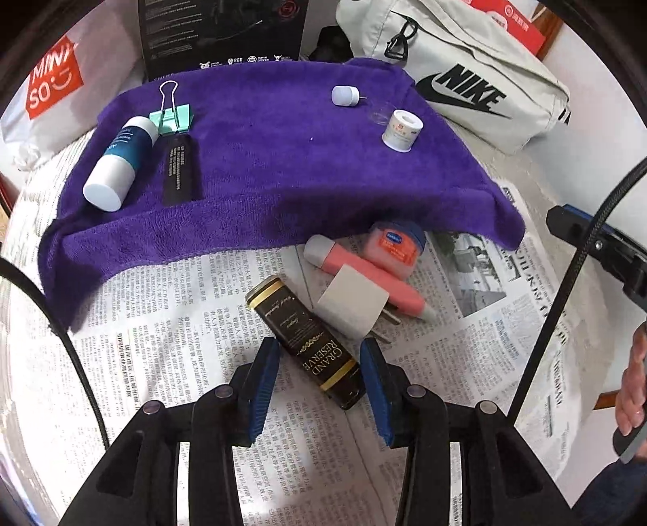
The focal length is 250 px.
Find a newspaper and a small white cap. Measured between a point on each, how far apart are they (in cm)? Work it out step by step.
Newspaper: at (167, 333), depth ≈ 11.7 cm
Small white cap: at (318, 249), depth ≈ 13.7 cm
Offset in the image plane ≈ 9.6 cm
Depth offset = 13.7 − 11.7 = 2.0 cm
Straight-line distance = √(offset in the image plane² + depth offset²) = √(9.6² + 2.0²) = 9.8 cm
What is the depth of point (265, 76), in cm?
19.1
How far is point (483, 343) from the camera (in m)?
0.144
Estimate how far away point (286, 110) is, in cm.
19.3
